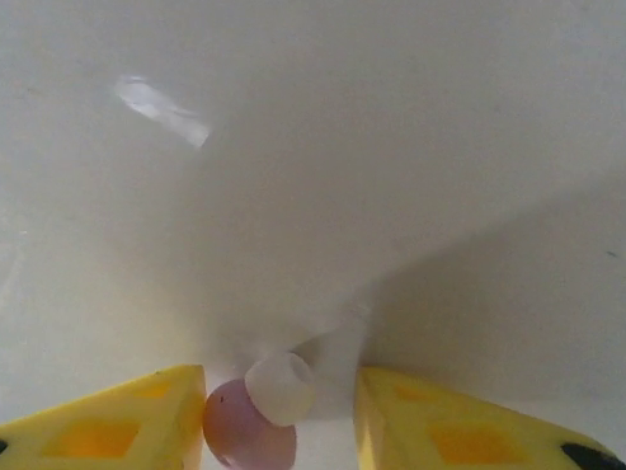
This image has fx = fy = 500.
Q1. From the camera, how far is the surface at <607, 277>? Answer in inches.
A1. 3.0 in.

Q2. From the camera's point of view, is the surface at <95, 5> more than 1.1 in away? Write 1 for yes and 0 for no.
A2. 1

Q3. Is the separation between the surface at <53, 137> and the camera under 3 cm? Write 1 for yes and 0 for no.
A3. 0

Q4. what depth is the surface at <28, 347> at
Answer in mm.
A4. 102 mm.

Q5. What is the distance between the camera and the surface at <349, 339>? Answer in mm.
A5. 89 mm.

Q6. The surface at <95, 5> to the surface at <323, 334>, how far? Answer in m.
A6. 0.063 m.

